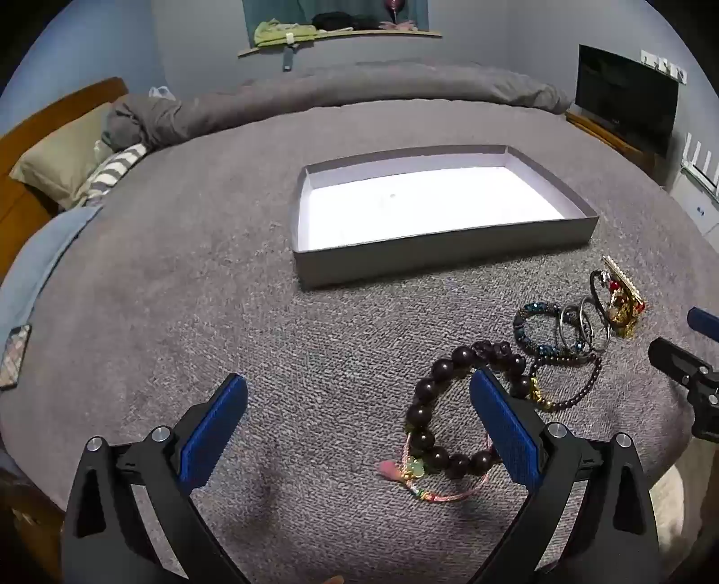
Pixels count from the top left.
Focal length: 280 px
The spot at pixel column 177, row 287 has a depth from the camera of 24 cm.
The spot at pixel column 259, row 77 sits 154 cm from the camera.
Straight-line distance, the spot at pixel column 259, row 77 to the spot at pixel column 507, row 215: 227 cm.
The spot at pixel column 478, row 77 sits 63 cm from the camera.
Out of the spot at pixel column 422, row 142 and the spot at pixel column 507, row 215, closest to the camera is the spot at pixel column 507, row 215.
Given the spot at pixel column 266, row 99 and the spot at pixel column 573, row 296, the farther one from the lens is the spot at pixel column 266, row 99.
